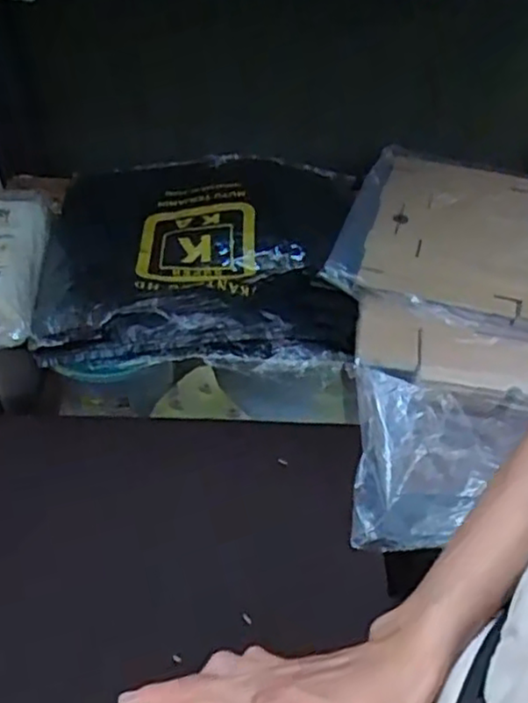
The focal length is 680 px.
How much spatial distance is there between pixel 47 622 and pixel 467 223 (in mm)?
669

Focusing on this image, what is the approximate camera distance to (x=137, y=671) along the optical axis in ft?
2.318

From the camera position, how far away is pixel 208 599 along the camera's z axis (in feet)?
2.402

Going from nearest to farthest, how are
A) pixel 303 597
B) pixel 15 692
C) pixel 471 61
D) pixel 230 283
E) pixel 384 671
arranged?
1. pixel 384 671
2. pixel 15 692
3. pixel 303 597
4. pixel 230 283
5. pixel 471 61

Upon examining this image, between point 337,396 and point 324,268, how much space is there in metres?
0.457

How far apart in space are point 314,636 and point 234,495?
0.168 metres

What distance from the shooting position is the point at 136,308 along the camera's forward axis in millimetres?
770

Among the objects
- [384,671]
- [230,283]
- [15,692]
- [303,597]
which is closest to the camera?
[384,671]

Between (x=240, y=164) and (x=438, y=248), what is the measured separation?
0.966ft

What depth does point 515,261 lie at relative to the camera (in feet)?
2.664

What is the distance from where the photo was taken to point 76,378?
98.4cm

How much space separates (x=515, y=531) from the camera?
44.3 cm

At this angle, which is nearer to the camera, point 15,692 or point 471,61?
point 15,692

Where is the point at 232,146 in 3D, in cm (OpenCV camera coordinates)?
(-4.5, -29.8, 97.3)

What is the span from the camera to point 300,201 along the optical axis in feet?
3.085

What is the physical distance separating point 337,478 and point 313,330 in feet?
0.572

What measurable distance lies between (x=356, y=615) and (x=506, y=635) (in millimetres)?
355

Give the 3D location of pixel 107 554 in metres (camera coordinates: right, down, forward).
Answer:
(-0.163, 0.211, 0.727)

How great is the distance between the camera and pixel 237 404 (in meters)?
1.193

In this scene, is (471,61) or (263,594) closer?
(263,594)

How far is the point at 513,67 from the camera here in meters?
0.922

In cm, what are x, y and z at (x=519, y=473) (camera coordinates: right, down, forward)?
(17.6, 8.4, 46.4)

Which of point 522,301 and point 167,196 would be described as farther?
point 167,196
